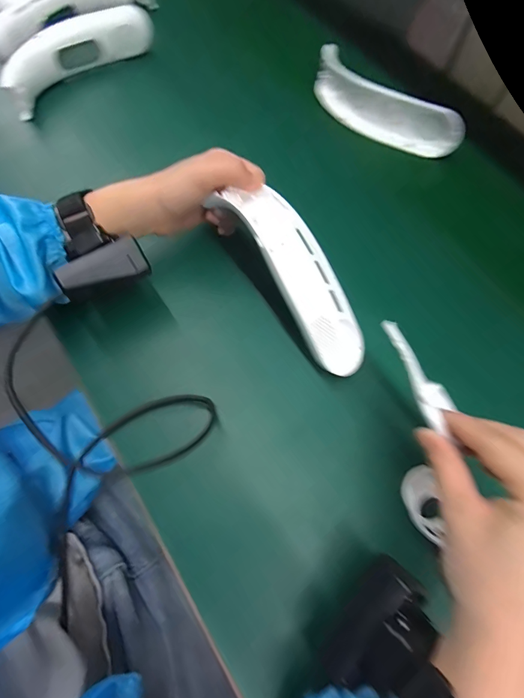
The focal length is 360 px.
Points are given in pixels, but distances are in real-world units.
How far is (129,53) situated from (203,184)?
0.353m

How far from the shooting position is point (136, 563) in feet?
1.347

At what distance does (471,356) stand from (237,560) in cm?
36.4

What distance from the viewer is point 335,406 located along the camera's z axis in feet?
1.111

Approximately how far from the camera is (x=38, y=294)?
0.285 m

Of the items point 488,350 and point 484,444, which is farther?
point 488,350

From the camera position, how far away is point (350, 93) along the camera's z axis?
1.470 feet

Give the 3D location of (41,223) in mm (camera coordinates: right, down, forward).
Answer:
(-175, -99, 288)

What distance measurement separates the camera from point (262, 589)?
28.9cm

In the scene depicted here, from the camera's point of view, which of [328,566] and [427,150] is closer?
[328,566]

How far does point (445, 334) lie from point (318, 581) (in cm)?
34.0

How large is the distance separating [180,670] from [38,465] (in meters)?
0.256

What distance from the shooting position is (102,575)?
349 mm

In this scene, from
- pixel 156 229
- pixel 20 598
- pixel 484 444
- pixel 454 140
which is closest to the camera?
pixel 484 444

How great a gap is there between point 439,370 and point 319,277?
0.253 metres

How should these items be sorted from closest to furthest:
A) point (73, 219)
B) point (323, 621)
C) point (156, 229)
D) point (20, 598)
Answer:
point (20, 598) < point (323, 621) < point (73, 219) < point (156, 229)

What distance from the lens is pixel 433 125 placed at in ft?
1.390

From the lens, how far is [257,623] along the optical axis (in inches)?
10.86

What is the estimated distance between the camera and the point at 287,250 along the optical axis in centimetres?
31.2

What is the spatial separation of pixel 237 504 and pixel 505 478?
8.51 inches

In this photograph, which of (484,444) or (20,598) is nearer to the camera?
(484,444)

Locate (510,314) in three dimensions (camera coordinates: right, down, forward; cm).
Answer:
(30.3, -4.2, 44.6)

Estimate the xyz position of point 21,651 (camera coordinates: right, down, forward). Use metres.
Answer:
(-0.172, 0.216, 0.259)
